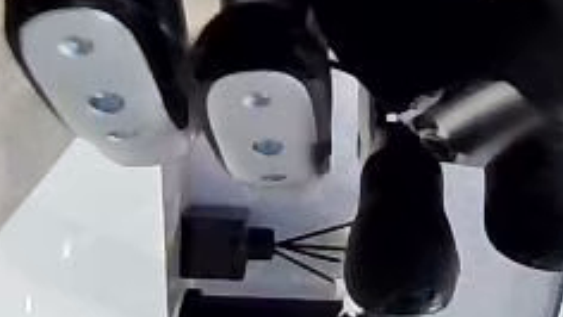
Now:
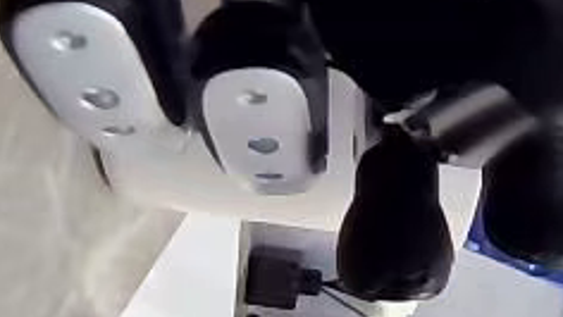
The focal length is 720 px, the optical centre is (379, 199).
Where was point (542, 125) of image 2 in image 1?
on the gripper
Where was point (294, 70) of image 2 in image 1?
on the gripper
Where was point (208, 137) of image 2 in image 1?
on the gripper
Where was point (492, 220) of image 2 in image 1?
on the gripper
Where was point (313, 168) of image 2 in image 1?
on the gripper
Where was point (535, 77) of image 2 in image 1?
on the gripper
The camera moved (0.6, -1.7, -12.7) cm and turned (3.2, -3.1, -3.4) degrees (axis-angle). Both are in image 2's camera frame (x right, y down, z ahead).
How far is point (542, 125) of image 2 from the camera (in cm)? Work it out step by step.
Same point in image 1: it moves with the camera, so can't triangulate
Depth ~ 8.5 cm
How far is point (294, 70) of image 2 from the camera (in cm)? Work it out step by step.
Same point in image 1: it moves with the camera, so can't triangulate
Depth ~ 8.8 cm
